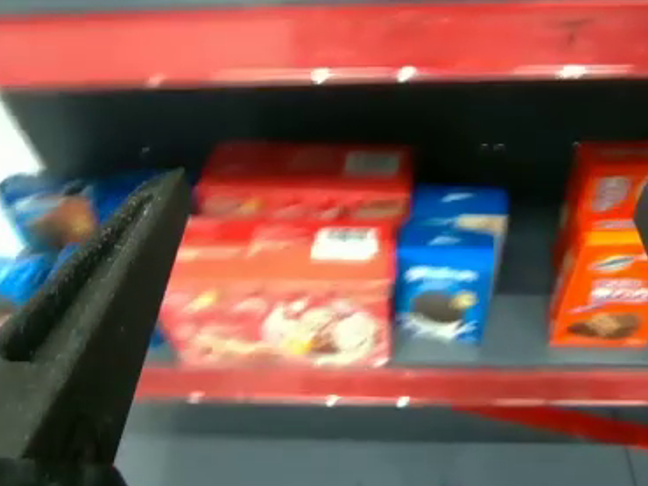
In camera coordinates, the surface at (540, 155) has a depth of 715 millimetres.
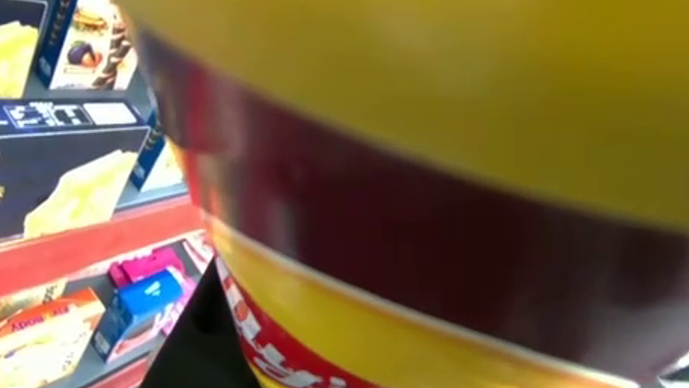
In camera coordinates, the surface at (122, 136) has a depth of 335 millimetres.
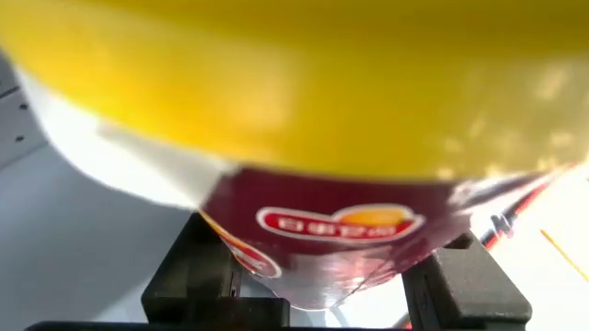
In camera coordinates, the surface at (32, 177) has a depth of 223 millimetres.
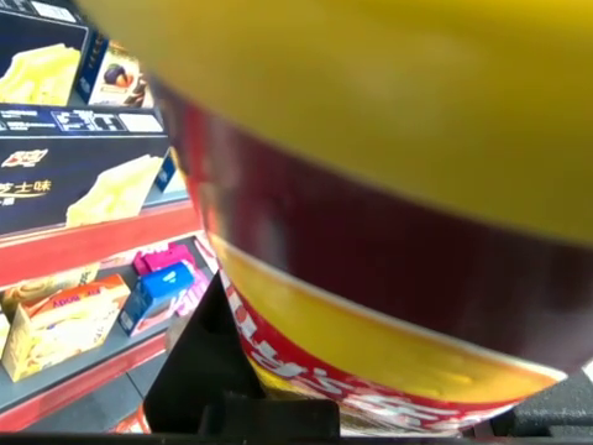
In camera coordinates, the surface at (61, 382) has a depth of 634 millimetres.
